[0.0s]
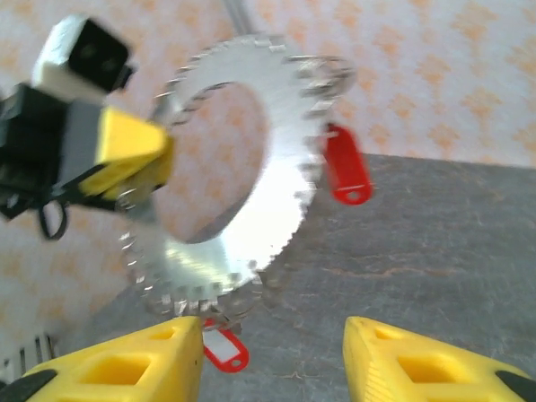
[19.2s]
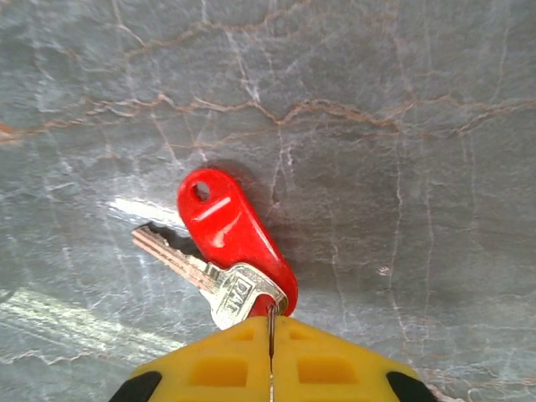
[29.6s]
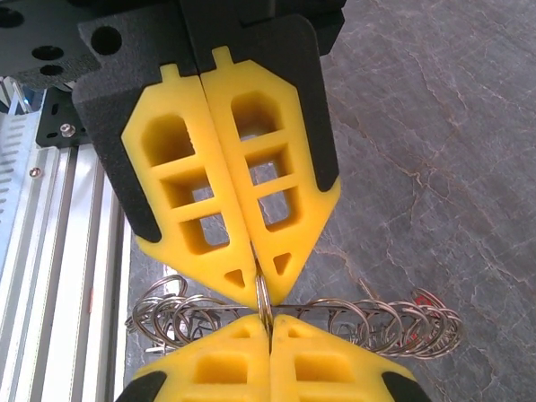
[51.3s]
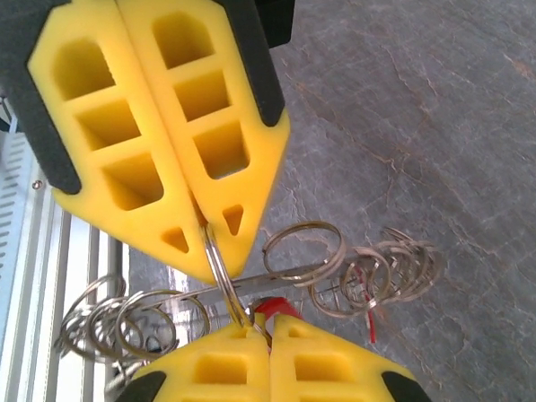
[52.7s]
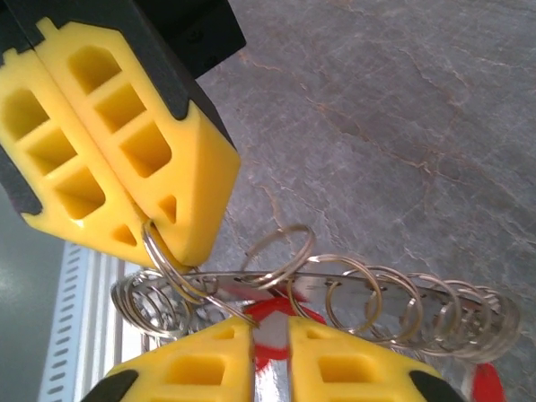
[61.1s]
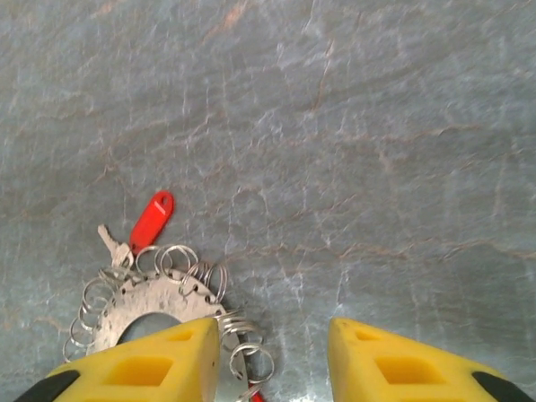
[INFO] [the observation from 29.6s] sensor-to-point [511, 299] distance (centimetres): 23.4
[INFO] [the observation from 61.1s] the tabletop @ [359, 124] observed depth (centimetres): 17.8
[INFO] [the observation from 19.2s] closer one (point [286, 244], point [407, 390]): point [407, 390]
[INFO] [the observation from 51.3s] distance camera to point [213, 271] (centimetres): 7.7
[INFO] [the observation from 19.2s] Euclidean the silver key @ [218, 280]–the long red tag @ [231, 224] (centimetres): 1.8
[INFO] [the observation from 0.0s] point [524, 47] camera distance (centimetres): 46.7
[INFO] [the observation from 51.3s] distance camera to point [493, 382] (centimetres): 22.0
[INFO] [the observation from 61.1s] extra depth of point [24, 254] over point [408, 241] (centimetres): 16.9
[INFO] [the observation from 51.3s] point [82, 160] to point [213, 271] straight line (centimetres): 3.6
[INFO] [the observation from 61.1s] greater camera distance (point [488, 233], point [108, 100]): point [108, 100]
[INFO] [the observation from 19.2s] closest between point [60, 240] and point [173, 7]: point [173, 7]
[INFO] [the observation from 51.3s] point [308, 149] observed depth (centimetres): 32.5
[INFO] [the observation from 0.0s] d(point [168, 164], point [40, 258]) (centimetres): 62.2
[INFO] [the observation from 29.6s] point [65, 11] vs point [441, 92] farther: point [441, 92]
